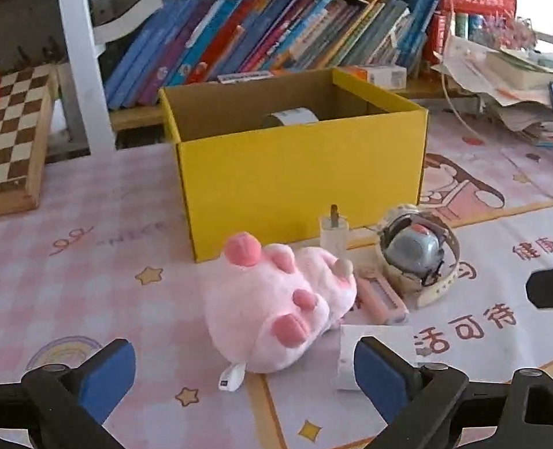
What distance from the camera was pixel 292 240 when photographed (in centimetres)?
40.9

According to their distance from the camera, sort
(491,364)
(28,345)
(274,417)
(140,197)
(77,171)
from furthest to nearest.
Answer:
1. (77,171)
2. (140,197)
3. (28,345)
4. (491,364)
5. (274,417)

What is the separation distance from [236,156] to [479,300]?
0.237 m

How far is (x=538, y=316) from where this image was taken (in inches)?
12.21

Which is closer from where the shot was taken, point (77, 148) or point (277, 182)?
point (277, 182)

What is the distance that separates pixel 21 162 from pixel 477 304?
1.771 ft

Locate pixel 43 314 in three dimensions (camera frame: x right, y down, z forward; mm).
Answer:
(-204, 78, 334)

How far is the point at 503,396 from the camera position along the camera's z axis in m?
0.080

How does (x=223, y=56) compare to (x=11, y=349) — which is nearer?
(x=11, y=349)

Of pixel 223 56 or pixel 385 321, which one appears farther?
pixel 223 56

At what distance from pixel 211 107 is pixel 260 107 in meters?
0.064

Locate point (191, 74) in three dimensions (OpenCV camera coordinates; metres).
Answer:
(-0.143, -0.259, 0.702)

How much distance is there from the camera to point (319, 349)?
30.0 cm

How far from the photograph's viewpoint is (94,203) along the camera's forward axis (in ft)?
1.648

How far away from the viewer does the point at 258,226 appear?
1.280 ft

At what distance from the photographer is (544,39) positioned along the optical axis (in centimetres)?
75.4

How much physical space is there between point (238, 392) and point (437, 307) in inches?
6.83

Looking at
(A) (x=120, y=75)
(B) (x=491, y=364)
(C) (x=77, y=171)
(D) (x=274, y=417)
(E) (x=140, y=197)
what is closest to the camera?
(D) (x=274, y=417)

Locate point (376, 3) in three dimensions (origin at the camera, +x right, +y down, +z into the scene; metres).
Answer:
(0.191, -0.412, 0.715)

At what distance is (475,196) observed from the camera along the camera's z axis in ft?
1.585

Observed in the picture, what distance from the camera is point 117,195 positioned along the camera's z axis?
0.515 meters

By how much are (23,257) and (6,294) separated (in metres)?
0.062

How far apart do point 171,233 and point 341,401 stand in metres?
0.253
